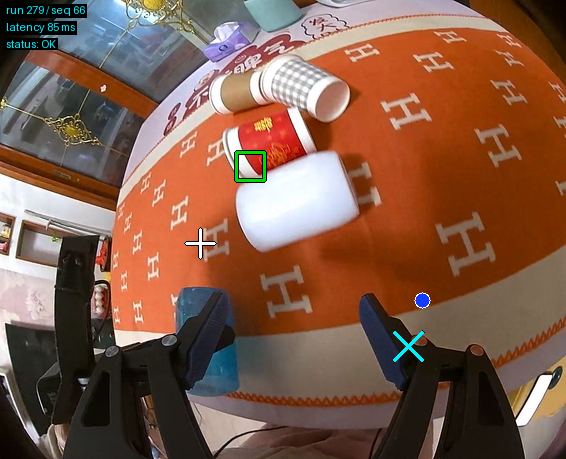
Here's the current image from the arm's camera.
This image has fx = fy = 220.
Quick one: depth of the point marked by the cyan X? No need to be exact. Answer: Around 3 inches
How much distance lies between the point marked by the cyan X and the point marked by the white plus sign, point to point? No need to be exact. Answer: Around 11 inches
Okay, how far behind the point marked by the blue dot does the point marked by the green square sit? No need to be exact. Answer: Around 2 inches
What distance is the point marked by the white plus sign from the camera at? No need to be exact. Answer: Around 11 inches
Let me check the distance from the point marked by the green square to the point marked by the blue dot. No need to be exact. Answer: Around 8 inches
